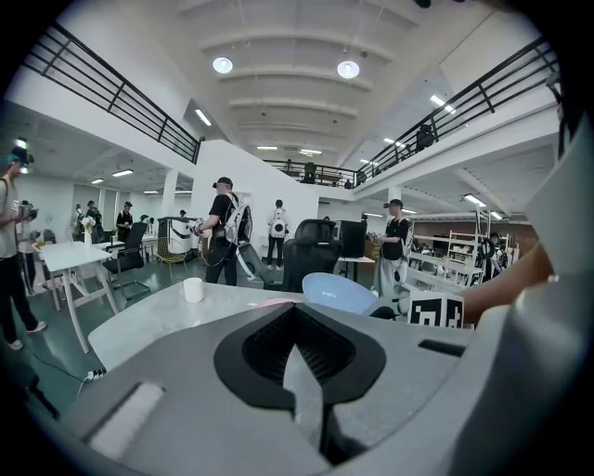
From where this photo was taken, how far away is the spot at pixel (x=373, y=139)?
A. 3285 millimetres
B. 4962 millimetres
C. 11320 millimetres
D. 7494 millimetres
B
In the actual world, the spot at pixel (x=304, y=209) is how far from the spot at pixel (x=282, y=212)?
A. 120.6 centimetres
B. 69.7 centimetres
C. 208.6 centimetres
B
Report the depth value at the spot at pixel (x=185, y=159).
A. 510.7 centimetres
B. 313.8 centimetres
B
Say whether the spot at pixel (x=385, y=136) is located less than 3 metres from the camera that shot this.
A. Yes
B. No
B
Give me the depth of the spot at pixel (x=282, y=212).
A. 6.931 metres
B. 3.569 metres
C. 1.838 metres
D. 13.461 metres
B
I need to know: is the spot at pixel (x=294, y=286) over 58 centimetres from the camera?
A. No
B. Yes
B
